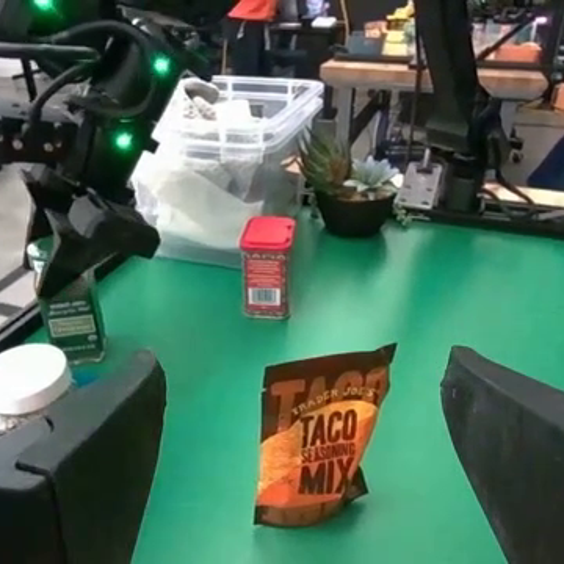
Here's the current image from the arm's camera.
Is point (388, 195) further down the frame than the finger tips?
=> No.
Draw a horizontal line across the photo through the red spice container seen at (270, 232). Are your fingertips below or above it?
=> In the photo, the fingertips are below the red spice container seen at (270, 232).
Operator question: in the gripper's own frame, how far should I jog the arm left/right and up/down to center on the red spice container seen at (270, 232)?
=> To center the red spice container seen at (270, 232) on the tool axis, the gripper moves 0.1 inches right and 2.5 inches down.
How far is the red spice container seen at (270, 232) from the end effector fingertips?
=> The red spice container seen at (270, 232) sits 15.4 inches from the gripper's fingertips.
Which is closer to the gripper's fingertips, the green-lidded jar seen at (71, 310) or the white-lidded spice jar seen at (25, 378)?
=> When the green-lidded jar seen at (71, 310) and the white-lidded spice jar seen at (25, 378) are compared by distance to the fingertips, the closer is the white-lidded spice jar.
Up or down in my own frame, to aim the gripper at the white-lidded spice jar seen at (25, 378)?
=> In the gripper's frame, pointing straight at the white-lidded spice jar seen at (25, 378) requires the gripper to move down.
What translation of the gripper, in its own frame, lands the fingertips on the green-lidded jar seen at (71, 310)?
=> Using the gripper's own axes, the move from the fingertips to the green-lidded jar seen at (71, 310) is 6.4 inches left, 4.1 inches down and 11.4 inches forward.
